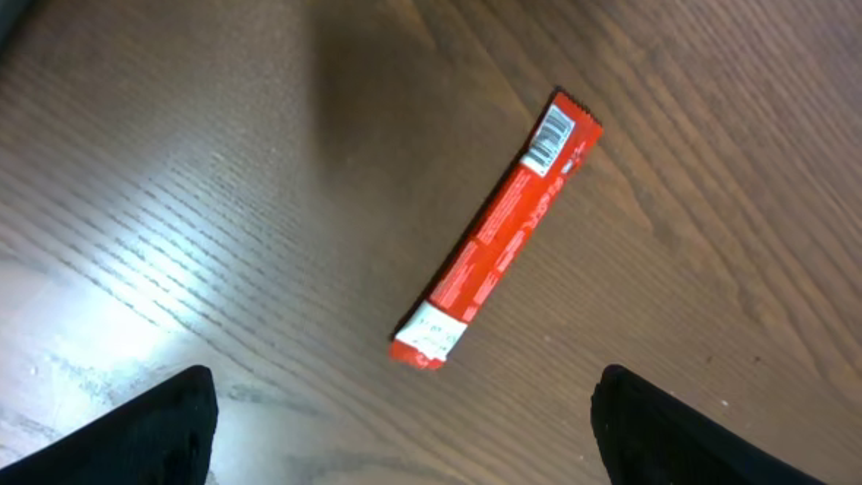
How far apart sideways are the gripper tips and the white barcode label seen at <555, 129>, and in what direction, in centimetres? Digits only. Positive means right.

7.8

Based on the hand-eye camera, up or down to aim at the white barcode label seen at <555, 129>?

up

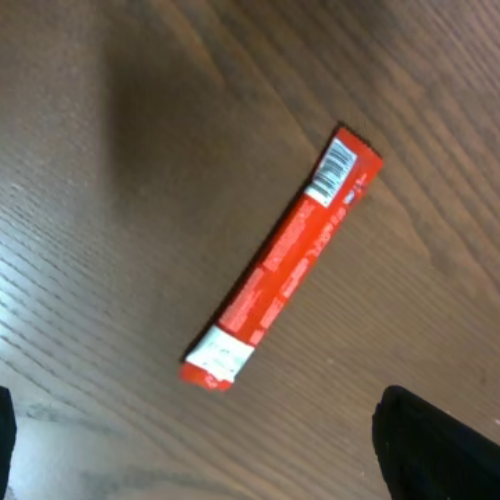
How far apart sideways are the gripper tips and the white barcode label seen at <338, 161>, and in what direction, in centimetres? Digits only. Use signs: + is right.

7.8

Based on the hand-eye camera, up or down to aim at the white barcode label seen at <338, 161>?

up

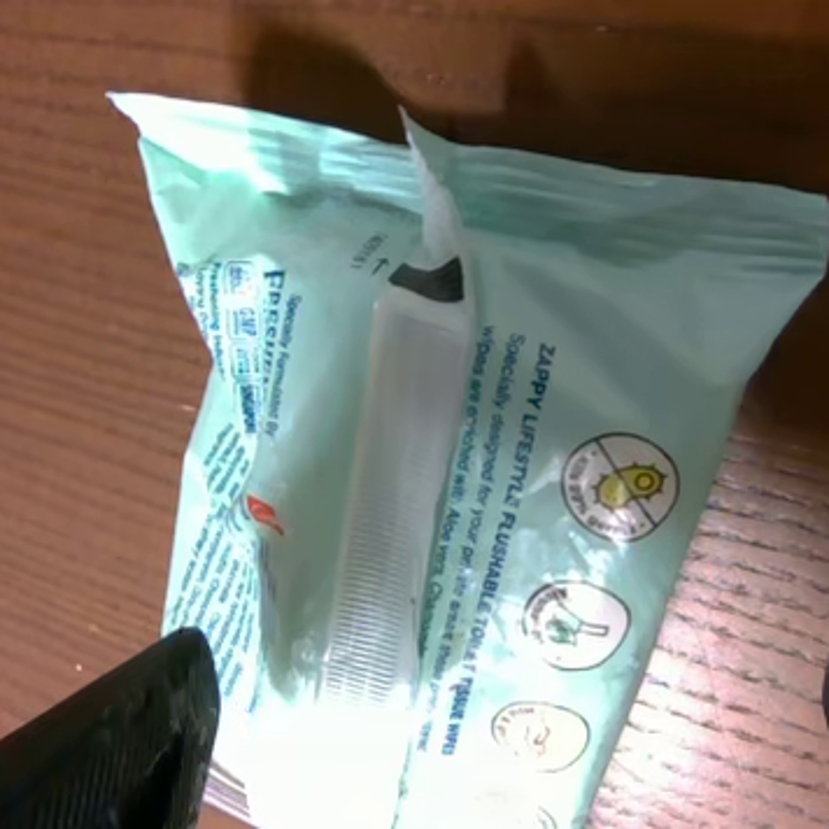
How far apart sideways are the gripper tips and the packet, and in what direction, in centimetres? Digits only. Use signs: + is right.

1.4

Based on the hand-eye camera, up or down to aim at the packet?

up

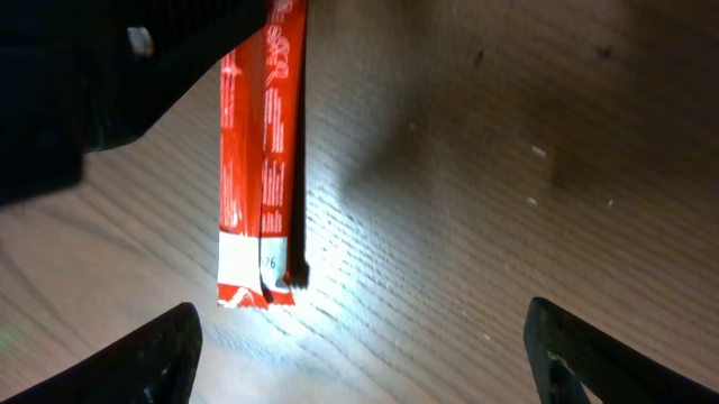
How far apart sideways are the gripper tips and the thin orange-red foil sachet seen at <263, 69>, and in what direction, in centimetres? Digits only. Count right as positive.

-3.4

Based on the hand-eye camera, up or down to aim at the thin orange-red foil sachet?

up

